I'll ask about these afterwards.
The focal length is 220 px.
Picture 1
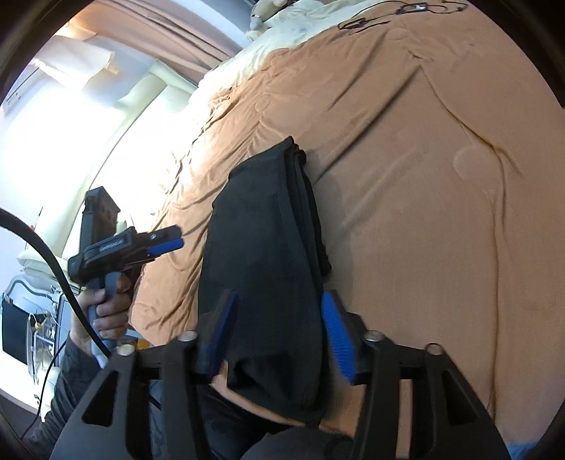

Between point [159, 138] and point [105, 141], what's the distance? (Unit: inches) I get 14.7in.
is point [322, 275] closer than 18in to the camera Yes.
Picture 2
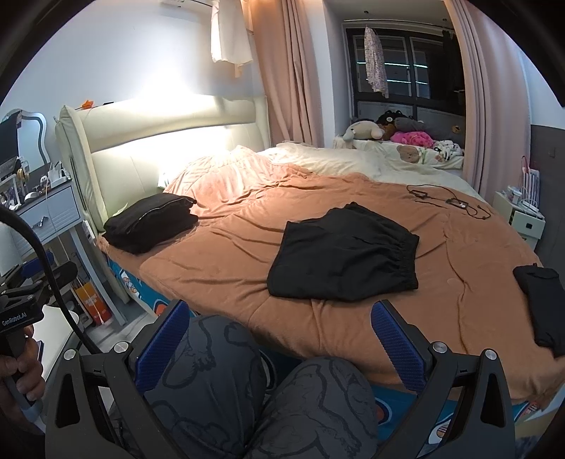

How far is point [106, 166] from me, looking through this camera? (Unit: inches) Somewhere near 30.2in.
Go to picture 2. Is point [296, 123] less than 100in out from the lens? Yes.
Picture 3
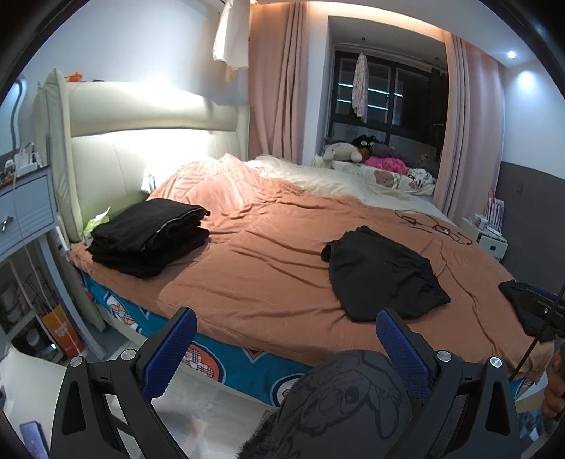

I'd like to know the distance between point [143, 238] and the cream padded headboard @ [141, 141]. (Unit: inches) 28.6in
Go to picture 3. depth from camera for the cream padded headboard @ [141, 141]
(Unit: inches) I'd say 30.0in.
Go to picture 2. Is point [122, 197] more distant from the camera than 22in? Yes.
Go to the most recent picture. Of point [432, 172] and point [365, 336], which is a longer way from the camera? I think point [432, 172].
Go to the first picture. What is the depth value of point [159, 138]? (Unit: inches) About 46.4in from the camera.
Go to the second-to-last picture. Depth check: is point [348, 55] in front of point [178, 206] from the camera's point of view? No.
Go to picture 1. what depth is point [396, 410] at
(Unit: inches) Somewhere near 1.6in.
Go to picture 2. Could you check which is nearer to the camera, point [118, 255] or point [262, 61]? Point [118, 255] is closer.
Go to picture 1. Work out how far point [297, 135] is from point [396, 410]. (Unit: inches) About 15.5in apart.
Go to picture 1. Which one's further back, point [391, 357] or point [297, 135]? Probably point [297, 135].
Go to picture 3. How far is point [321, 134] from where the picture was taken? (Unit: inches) Roughly 75.0in from the viewpoint.
